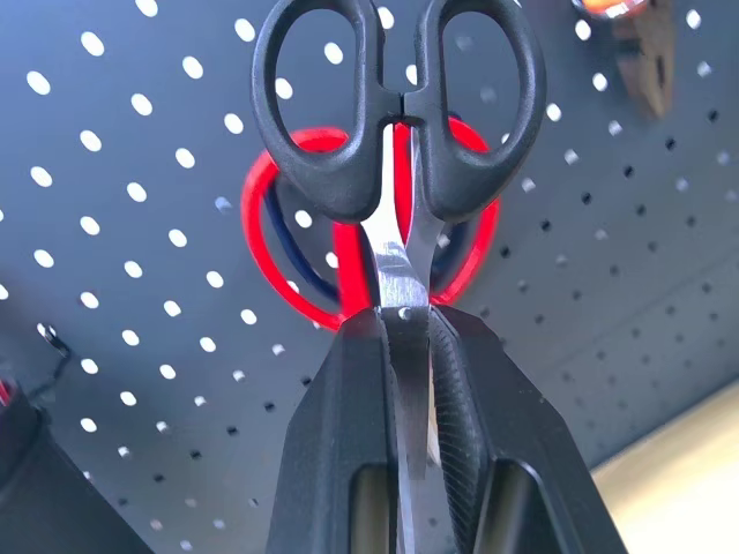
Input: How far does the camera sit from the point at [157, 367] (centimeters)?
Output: It's roughly 20.5 centimeters from the lens.
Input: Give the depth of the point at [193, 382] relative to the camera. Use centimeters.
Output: Roughly 21.2 centimeters.
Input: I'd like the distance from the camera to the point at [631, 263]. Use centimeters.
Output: That's 23.8 centimeters.
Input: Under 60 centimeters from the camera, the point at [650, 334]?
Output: yes
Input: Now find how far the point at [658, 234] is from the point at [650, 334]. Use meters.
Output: Roughly 0.064 meters in a straight line.
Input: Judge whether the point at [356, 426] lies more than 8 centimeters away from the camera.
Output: no
